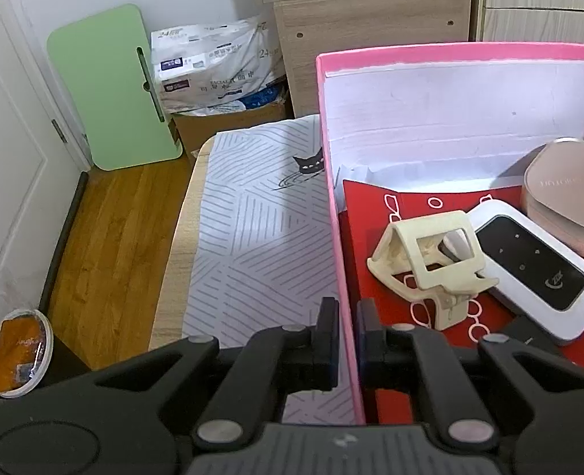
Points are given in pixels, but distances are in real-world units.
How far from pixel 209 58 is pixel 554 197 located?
1.016 m

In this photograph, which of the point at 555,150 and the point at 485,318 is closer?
the point at 485,318

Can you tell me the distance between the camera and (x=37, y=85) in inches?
48.68

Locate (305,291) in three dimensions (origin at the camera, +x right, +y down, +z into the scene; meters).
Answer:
(0.008, 0.032, 0.253)

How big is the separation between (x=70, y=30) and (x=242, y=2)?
0.577 m

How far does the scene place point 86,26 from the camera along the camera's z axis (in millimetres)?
1142

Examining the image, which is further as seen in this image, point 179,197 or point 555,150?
point 179,197

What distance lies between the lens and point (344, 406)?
0.202 m

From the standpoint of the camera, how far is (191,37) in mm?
1057

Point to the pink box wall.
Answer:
(343, 254)

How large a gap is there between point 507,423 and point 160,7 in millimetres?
1394

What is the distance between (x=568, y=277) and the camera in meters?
0.203

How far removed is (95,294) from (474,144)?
3.999ft

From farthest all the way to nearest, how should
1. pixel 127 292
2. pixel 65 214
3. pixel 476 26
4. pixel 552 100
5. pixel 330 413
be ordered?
pixel 65 214, pixel 127 292, pixel 476 26, pixel 552 100, pixel 330 413

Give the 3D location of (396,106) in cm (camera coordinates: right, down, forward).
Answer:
(6.1, -7.7, 24.0)

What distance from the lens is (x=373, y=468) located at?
0.054 meters

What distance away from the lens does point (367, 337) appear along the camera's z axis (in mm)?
101

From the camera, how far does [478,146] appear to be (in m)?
0.255
